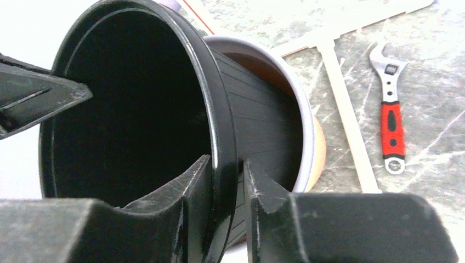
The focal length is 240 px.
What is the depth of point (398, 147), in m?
0.423
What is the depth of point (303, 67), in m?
0.534
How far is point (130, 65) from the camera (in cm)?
24.6
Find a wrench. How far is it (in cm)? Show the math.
Pixel: (388, 67)
Opposite edges: (388, 58), (403, 171)
Size in the image = √((403 - 388)² + (171 - 58)²) = 114 px
Physical size ≈ 21.6 cm
Depth = focal length · physical size / size in the image = 240 · 21.6 / 114 = 45.5 cm
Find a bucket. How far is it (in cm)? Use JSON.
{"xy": [181, 106], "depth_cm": 30.5}
